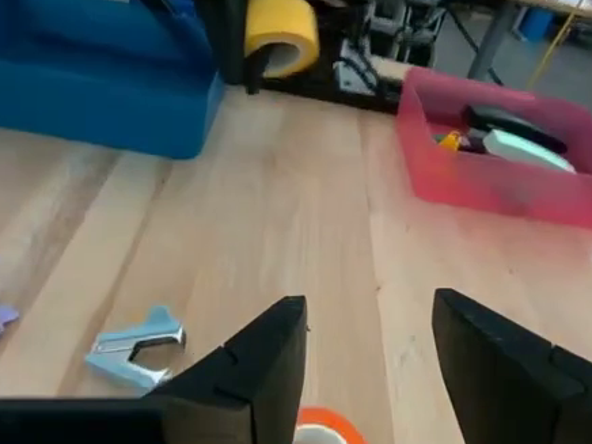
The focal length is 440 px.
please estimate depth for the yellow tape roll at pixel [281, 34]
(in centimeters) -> Approximately 26.2cm.
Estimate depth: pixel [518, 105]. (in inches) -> Approximately 21.4in.
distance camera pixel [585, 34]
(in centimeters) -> Approximately 416.2cm.
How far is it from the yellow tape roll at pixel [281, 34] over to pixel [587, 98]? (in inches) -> Approximately 139.2in.
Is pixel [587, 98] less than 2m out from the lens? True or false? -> False.
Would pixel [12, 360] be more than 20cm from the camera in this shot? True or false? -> True.
